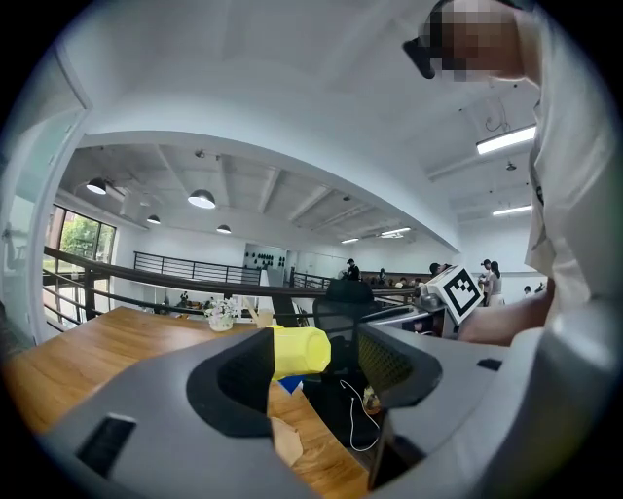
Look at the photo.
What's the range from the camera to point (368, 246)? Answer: 6.28 metres
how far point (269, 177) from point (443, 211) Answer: 4.82 metres
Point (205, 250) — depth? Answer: 5.46 metres
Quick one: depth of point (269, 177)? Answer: 4.02 metres
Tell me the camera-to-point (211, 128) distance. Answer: 0.93 metres
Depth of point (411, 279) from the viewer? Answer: 4.69 metres
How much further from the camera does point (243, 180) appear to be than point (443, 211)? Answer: 1.29 metres
